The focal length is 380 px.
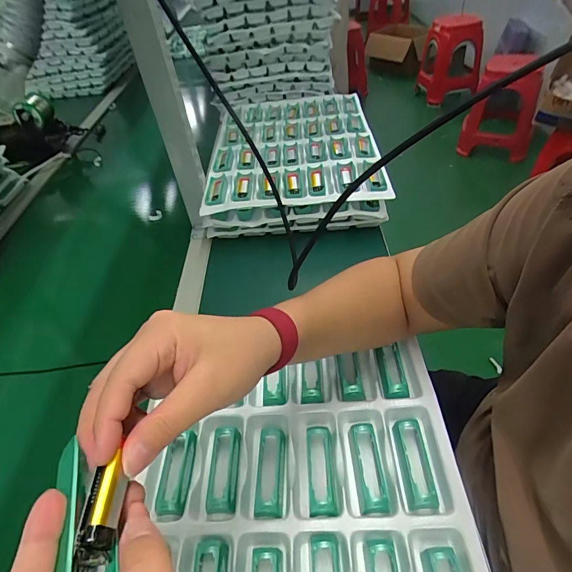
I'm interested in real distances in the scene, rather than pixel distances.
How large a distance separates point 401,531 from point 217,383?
0.227 meters

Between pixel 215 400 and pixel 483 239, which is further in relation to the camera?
pixel 483 239

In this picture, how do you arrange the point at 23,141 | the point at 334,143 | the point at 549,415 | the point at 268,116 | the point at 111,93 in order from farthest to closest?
the point at 111,93, the point at 23,141, the point at 268,116, the point at 334,143, the point at 549,415

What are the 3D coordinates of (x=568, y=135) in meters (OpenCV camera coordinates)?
(1.190, -0.636, 1.612)

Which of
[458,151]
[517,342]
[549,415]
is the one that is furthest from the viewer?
[458,151]

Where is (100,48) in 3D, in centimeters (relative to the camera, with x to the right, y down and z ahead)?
(-67.9, -86.8, 139.8)

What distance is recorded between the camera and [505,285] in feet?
1.017

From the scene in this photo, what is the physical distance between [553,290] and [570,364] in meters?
0.050

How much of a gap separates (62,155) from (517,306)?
112.2cm

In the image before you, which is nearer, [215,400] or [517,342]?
[215,400]

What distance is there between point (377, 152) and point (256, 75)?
19.30 inches

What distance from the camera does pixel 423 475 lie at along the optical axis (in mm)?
358

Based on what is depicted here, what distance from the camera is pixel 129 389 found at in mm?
220

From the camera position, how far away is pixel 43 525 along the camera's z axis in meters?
0.193

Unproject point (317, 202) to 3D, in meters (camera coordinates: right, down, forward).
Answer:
(0.052, -0.136, 0.619)

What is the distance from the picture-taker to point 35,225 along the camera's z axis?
116.2 centimetres

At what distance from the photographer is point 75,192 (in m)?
1.162

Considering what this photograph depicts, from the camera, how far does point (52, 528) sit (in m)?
0.194

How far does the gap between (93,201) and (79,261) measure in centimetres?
23.8

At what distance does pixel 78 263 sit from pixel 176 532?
47.98 inches

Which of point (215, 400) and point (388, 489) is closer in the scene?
point (215, 400)

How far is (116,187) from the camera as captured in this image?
52.61 inches

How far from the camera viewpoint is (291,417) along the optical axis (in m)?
0.420
